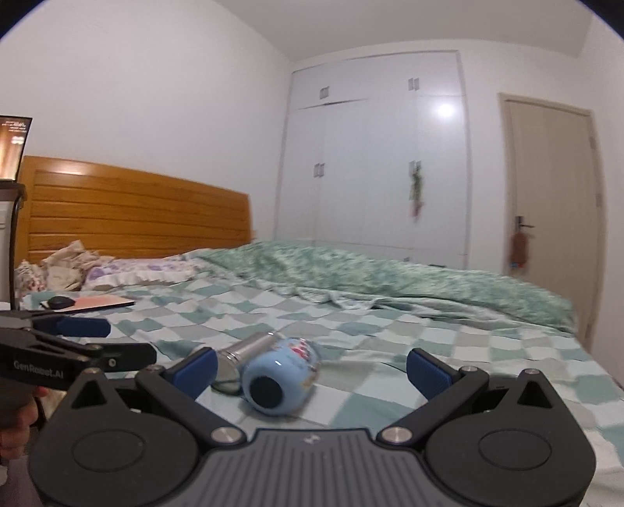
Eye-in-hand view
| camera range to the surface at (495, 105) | 1.7 metres. |
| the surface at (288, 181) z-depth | 2.6 metres. |
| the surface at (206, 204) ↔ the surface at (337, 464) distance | 2.1 metres. |
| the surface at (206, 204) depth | 1.9 metres. |
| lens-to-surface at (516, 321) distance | 0.8 metres. |
